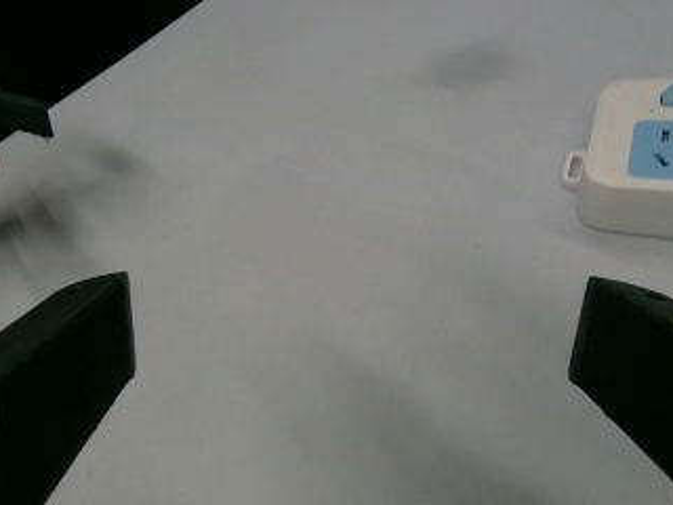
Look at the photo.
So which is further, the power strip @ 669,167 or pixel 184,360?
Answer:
I'd go with pixel 184,360.
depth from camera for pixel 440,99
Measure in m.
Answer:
About 0.293m.
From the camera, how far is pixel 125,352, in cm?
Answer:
The depth is 8.6cm.
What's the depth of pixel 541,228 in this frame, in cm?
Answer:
Maybe 21.2cm.
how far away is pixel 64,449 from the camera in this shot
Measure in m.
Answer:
0.067m or so.
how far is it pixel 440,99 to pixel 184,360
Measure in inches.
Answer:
approx 8.6in
